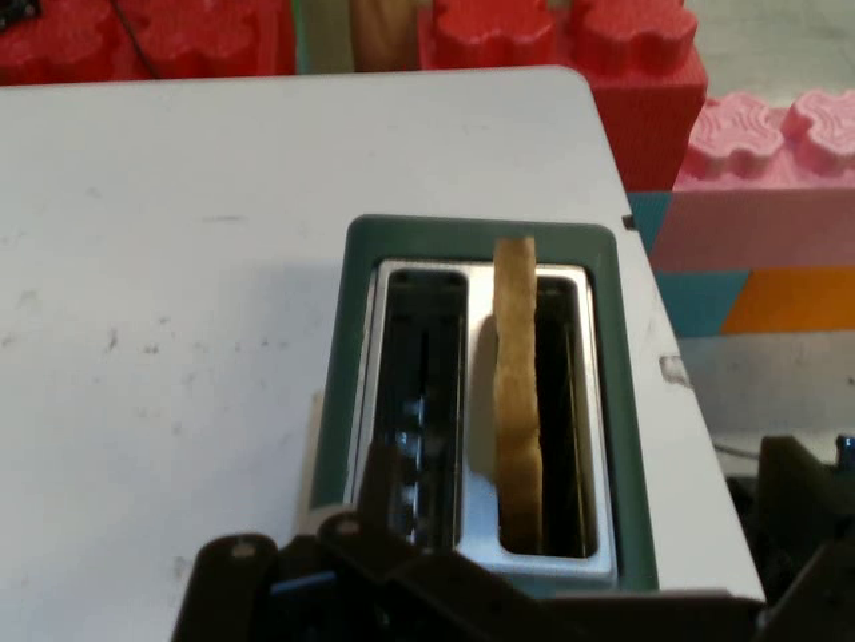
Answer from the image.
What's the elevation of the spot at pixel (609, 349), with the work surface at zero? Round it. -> The spot at pixel (609, 349) is 16 centimeters above the work surface.
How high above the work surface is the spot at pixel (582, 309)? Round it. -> Measured up from the work surface, the spot at pixel (582, 309) is at 16 centimeters.
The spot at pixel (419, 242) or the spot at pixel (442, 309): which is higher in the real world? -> The one that's higher is the spot at pixel (419, 242).
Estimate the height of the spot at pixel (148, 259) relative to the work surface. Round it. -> The spot at pixel (148, 259) is 0 centimeters above the work surface.
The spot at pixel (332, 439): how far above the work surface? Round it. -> Measured up from the work surface, the spot at pixel (332, 439) is at 16 centimeters.
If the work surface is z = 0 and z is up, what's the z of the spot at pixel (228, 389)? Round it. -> Measured up from the work surface, the spot at pixel (228, 389) is at 0 centimeters.
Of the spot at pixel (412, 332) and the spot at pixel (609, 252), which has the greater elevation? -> Of the spot at pixel (412, 332) and the spot at pixel (609, 252), the spot at pixel (609, 252) is higher.
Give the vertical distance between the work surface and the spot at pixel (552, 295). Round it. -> The spot at pixel (552, 295) is 15 centimeters above the work surface.
